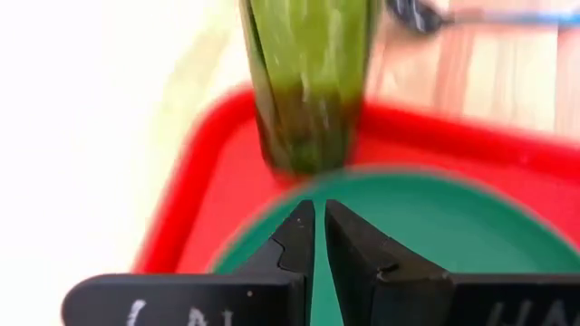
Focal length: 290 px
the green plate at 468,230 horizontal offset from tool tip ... Right: 0.098 m
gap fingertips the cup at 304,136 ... 0.080 m
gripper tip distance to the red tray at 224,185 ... 0.129 m
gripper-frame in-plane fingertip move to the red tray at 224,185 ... Left: 0.062 m, down: 0.034 m
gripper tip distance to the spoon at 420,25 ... 0.216 m
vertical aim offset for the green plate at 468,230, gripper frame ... Down: 0.044 m
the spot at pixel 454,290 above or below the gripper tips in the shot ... Below
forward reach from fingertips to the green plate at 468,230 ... 0.060 m
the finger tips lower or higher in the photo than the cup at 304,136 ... Lower
